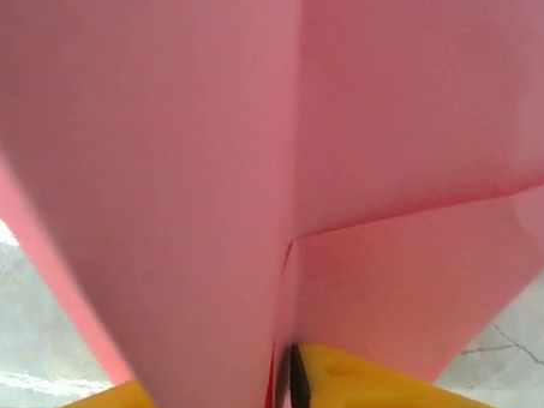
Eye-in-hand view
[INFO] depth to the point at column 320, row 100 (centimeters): 7.3
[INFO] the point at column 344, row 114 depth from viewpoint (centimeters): 7.4
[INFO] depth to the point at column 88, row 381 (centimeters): 9.6
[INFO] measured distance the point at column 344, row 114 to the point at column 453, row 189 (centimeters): 2.3
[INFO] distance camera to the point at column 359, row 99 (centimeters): 7.3
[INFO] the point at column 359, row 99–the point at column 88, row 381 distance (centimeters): 7.7
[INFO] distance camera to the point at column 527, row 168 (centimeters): 7.7
